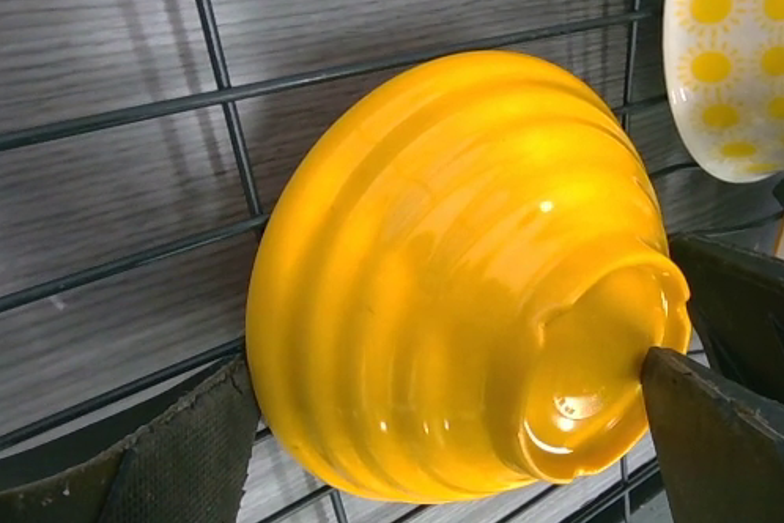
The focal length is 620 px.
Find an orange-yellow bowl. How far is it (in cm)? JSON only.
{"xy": [466, 285], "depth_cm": 11.8}
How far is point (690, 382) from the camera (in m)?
0.121
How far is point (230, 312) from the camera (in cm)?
15.6
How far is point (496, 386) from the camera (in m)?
0.120
